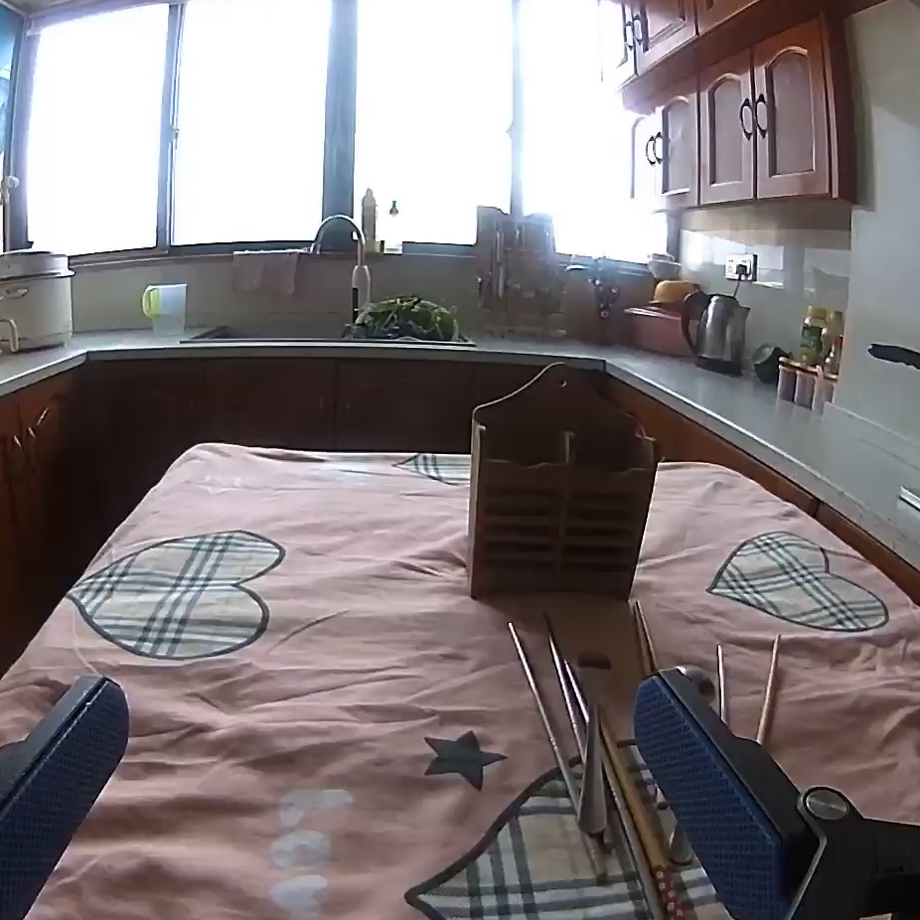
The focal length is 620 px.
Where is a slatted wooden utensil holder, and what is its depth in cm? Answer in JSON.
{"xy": [563, 468], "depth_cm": 45.0}
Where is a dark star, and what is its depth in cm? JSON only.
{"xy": [458, 755], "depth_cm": 31.6}
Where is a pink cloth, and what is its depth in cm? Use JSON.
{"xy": [243, 866], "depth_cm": 24.2}
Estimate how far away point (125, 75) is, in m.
1.85
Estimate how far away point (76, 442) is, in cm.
152.7
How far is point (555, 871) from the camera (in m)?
0.24
